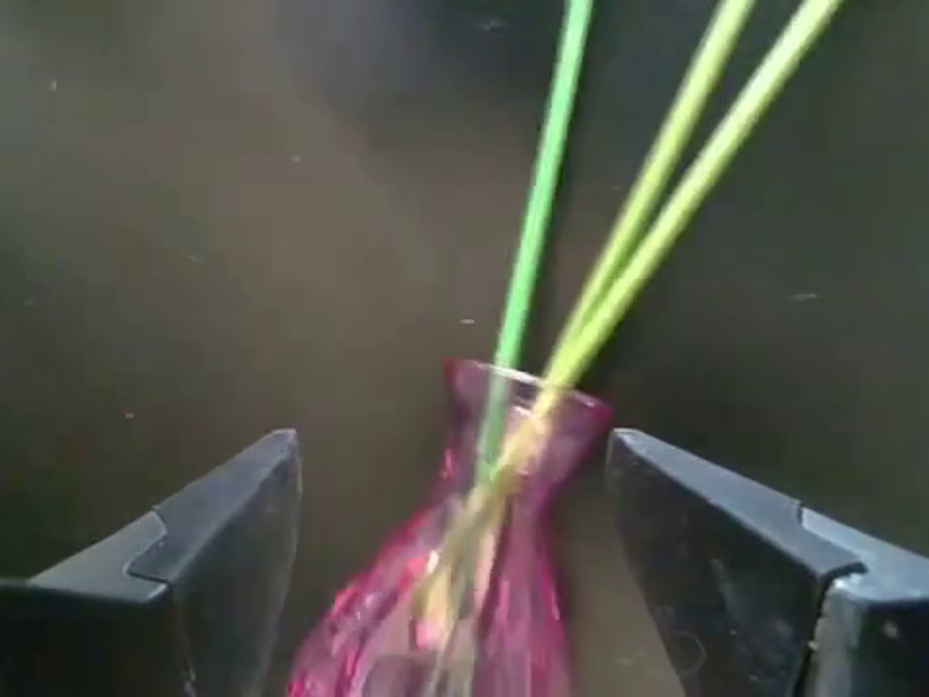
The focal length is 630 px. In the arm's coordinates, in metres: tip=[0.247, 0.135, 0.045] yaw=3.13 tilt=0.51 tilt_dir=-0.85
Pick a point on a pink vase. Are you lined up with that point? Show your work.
Pink vase: pixel (372, 655)
Where the gripper would land: (513, 428)
Error right in the image: about -0.030 m
Error up in the image: about -0.053 m
Image right, in the arm's axes = (cos(yaw), sin(yaw)) = (cos(3.13), sin(3.13)) = (-1.000, 0.012)
Image up, in the arm's axes = (-sin(yaw), cos(yaw)) = (-0.012, -1.000)
Move = error right * image right + error up * image up = -0.030 * (-1.000, 0.012) + (-0.053) * (-0.012, -1.000) = (0.031, 0.053) m
Target = tip + move = (0.247, 0.135) + (0.031, 0.053) = (0.278, 0.188) m
Length of the move = sqrt(0.031^2 + 0.053^2) = 0.061 m
Lined up (within 0.02 m)? 0.061 >= 0.02, so no
